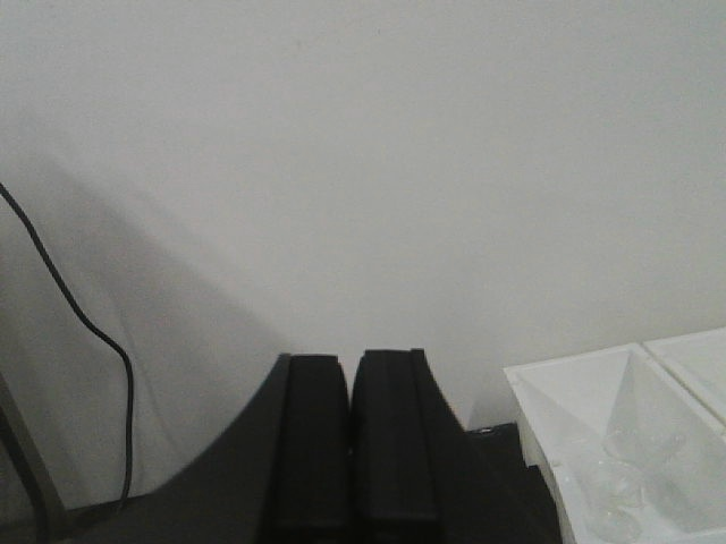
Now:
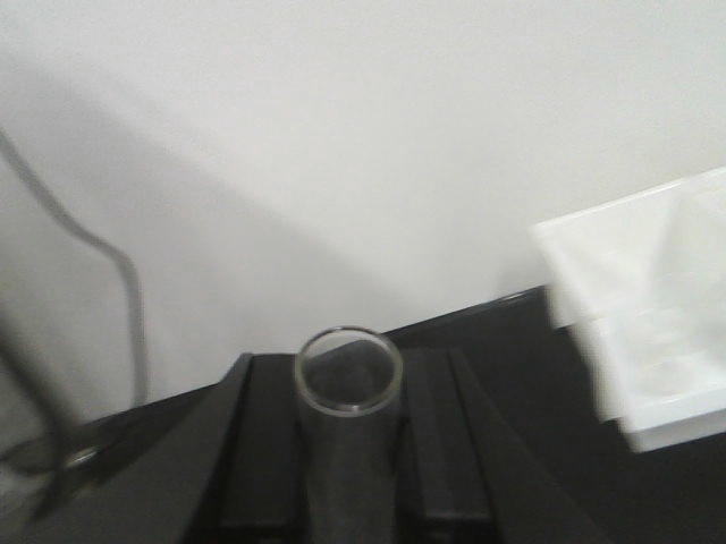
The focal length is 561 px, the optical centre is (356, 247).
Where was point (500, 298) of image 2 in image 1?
[474, 430]
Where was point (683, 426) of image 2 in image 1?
out of view
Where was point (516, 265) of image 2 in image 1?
[490, 401]
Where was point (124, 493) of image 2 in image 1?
on the gripper
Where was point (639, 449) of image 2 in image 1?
out of view
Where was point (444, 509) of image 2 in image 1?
on the gripper
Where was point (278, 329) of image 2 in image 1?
hidden
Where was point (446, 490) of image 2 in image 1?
on the gripper
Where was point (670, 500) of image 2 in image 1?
out of view
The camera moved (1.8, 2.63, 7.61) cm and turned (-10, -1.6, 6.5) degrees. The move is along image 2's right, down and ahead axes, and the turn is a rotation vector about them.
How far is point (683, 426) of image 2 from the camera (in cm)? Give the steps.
Same point in image 1: out of view, so can't triangulate
Estimated depth: about 43.8 cm
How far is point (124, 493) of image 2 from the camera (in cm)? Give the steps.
Same point in image 1: it moves with the camera, so can't triangulate
Estimated depth: about 7.0 cm
